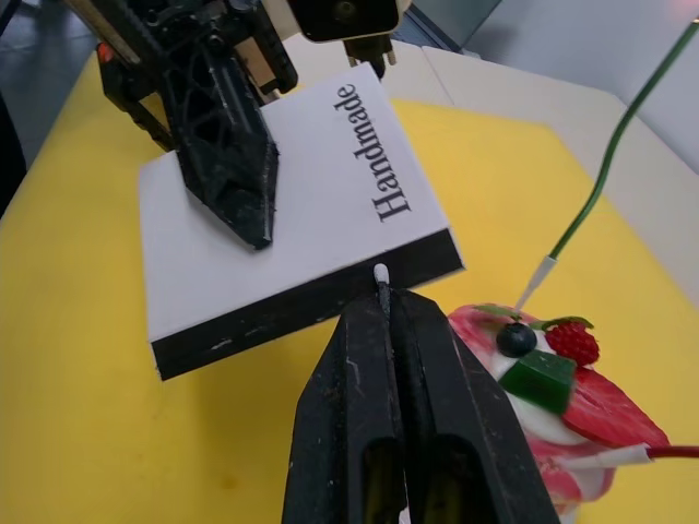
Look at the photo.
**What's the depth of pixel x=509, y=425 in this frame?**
0.063 m

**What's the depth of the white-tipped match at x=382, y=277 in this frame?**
0.104 m

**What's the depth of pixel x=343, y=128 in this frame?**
0.123 m

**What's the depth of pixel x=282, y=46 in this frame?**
0.144 m

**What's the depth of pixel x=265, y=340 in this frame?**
0.110 m

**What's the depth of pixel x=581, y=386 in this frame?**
0.158 m

